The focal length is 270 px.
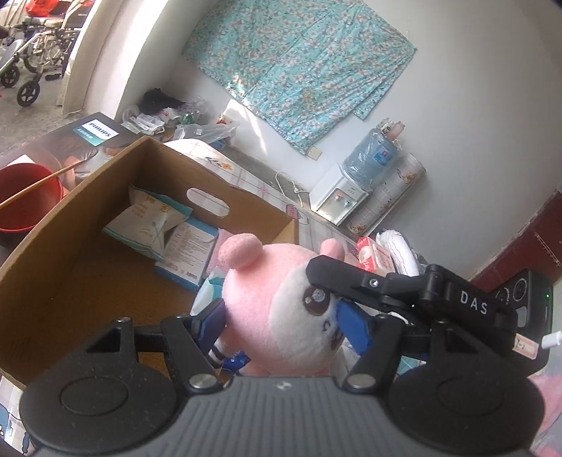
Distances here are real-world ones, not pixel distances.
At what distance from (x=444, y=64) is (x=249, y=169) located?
1717 mm

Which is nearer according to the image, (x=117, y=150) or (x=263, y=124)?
(x=117, y=150)

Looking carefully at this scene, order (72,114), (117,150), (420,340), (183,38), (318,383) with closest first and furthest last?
1. (318,383)
2. (420,340)
3. (117,150)
4. (72,114)
5. (183,38)

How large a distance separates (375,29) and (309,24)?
1.502 ft

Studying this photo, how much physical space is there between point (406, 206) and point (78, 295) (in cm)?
233.0

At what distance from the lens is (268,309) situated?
13.6 centimetres

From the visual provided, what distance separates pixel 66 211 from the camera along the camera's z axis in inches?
8.24

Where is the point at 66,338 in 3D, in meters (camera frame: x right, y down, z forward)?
(-0.241, 0.119, 0.210)

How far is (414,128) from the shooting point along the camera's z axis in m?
1.780

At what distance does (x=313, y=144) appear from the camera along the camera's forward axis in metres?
1.951

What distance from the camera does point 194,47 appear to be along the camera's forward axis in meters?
1.492

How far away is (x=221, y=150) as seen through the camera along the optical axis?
1.838 meters

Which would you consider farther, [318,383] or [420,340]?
[420,340]

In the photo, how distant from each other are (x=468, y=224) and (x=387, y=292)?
2.736m

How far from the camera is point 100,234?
324mm

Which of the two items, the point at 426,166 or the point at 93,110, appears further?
the point at 426,166

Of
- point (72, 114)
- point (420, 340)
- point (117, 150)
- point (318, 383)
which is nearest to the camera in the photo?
point (318, 383)

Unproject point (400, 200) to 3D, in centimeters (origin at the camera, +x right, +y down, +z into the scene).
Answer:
(101.3, -24.9, 211.8)

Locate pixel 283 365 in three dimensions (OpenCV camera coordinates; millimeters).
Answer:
(1, 75, 135)

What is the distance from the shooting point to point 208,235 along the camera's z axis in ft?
1.430

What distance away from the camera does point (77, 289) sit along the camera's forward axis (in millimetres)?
257

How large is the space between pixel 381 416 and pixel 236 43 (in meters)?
1.970

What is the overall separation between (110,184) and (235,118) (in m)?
1.737
